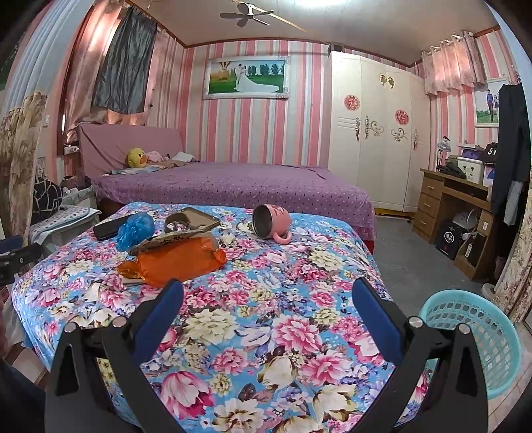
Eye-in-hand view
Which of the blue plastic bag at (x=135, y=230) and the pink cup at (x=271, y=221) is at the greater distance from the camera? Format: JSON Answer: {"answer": "pink cup"}
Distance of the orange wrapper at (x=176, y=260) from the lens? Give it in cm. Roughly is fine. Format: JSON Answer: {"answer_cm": 29}
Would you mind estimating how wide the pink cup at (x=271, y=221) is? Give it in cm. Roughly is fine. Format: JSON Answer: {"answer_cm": 9}
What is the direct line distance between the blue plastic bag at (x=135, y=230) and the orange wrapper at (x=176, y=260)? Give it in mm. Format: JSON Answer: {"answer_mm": 84}
